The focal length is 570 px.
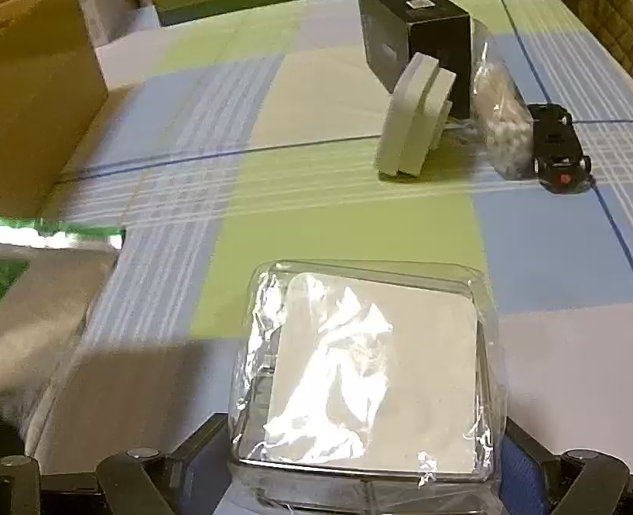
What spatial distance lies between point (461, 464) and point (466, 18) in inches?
12.05

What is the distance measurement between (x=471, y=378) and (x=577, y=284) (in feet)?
0.515

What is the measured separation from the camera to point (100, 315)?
304 millimetres

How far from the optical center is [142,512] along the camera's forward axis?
0.075m

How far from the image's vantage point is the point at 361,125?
1.329 ft

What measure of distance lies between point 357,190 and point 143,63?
1.209ft

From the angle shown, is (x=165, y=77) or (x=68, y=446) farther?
(x=165, y=77)

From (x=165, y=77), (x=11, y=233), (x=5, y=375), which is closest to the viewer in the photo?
(x=5, y=375)

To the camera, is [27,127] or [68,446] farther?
[27,127]

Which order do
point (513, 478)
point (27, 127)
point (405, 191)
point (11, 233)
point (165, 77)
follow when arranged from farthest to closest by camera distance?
point (165, 77), point (27, 127), point (405, 191), point (11, 233), point (513, 478)

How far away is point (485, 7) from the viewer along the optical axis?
0.560 meters

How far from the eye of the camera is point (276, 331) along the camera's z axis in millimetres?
142

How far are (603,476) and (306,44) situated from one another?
0.525 meters

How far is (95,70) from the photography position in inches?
20.07

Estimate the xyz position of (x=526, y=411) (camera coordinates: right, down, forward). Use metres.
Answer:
(0.083, 0.061, 0.214)

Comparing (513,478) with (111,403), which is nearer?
(513,478)

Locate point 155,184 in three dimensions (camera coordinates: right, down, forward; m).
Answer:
(-0.114, -0.052, 0.396)

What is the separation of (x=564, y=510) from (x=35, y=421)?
6.58 inches

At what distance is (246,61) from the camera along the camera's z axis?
53.5cm

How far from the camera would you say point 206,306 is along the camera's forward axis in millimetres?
294

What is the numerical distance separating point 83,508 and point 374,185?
11.39 inches

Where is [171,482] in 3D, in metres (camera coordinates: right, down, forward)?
(-0.027, 0.040, 0.097)

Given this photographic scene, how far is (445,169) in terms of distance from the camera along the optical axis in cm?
34.8
